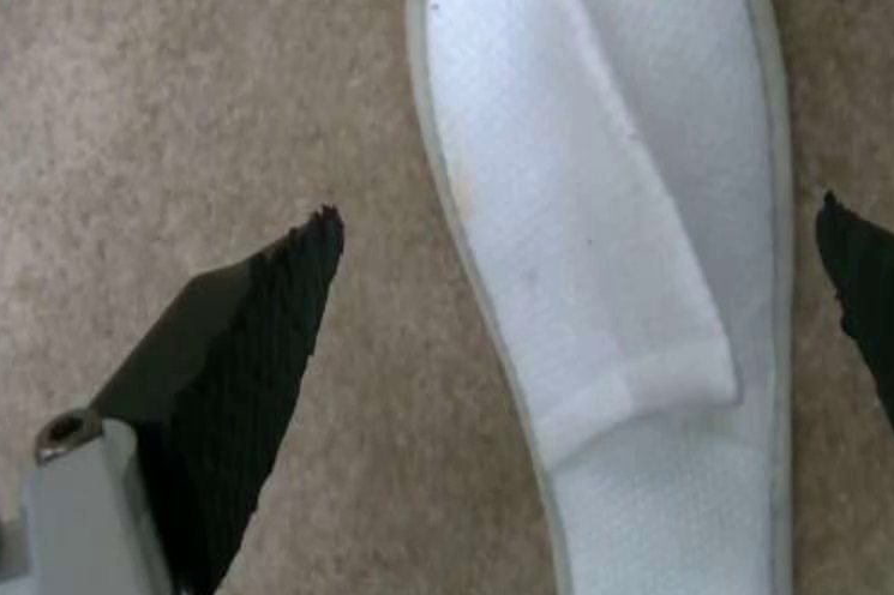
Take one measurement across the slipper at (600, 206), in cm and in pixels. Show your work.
Physical size ≈ 11.5 cm
Opposite edges: (447, 219), (793, 191)
Size in pixels = √((793 - 447)² + (219 - 191)²) = 347 px
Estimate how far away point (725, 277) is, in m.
0.184
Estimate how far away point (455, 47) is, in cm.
18.2
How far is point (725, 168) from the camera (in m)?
0.175
